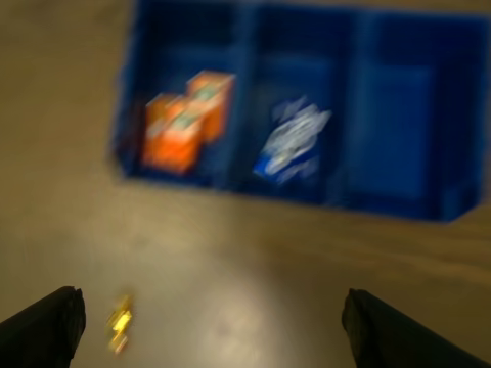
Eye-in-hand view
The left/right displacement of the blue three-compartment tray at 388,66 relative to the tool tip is 143 millimeters to the right.
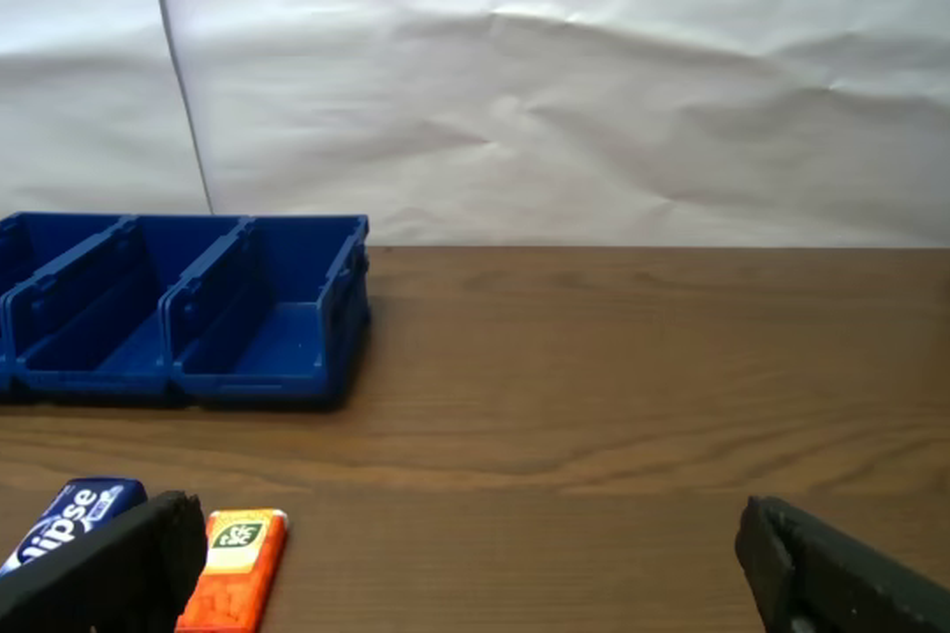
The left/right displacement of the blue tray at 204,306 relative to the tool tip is 215 millimeters to the left.
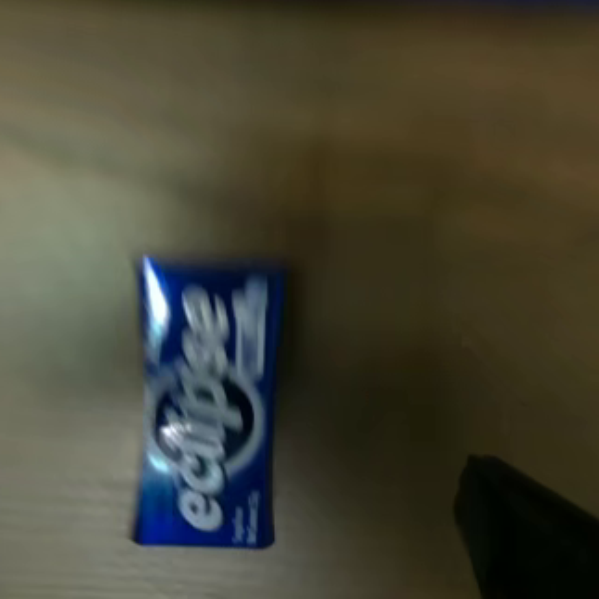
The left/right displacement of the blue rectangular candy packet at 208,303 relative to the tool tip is 14 millimeters to the left.
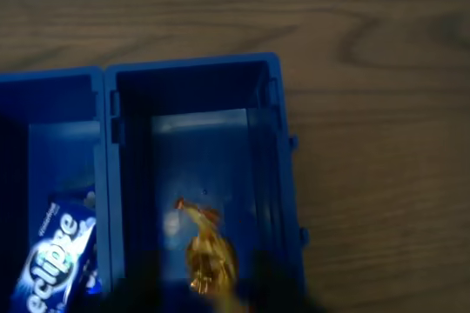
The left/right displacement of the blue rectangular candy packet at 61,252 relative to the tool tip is 107 millimeters to the left.
